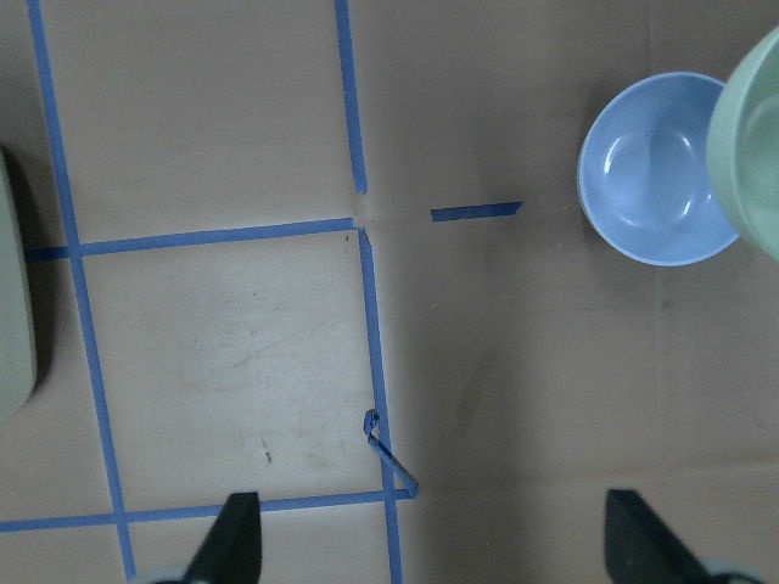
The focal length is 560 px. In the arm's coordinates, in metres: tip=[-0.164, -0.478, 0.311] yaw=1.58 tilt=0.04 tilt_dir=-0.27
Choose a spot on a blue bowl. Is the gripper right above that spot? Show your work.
Blue bowl: at (648, 200)
Spot straight below the gripper: (411, 309)
Gap right in the picture ≈ 0.188 m
Gap up in the picture ≈ 0.088 m
Picture right, in the arm's axes = (cos(yaw), sin(yaw)) = (cos(1.58), sin(1.58)) = (-0.009, 1.000)
Picture up, in the arm's axes = (-sin(yaw), cos(yaw)) = (-1.000, -0.009)
Move = gap right × picture right + gap up × picture up = 0.188 × (-0.009, 1.000) + 0.088 × (-1.000, -0.009) = (-0.090, 0.187) m
Target = tip + move = (-0.164, -0.478) + (-0.090, 0.187) = (-0.254, -0.291) m
Distance to move = √((-0.090)² + 0.187²) = 0.208 m
Lined up (within 0.02 m)? 0.208 ≥ 0.02, so no
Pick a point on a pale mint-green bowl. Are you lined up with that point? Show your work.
Pale mint-green bowl: at (734, 170)
Spot straight below the gripper: (411, 309)
Gap right in the picture ≈ 0.168 m
Gap up in the picture ≈ 0.100 m
Picture right, in the arm's axes = (cos(yaw), sin(yaw)) = (cos(1.58), sin(1.58)) = (-0.009, 1.000)
Picture up, in the arm's axes = (-sin(yaw), cos(yaw)) = (-1.000, -0.009)
Move = gap right × picture right + gap up × picture up = 0.168 × (-0.009, 1.000) + 0.100 × (-1.000, -0.009) = (-0.102, 0.167) m
Target = tip + move = (-0.164, -0.478) + (-0.102, 0.167) = (-0.266, -0.311) m
Distance to move = √((-0.102)² + 0.167²) = 0.196 m
Lined up (within 0.02 m)? 0.196 ≥ 0.02, so no
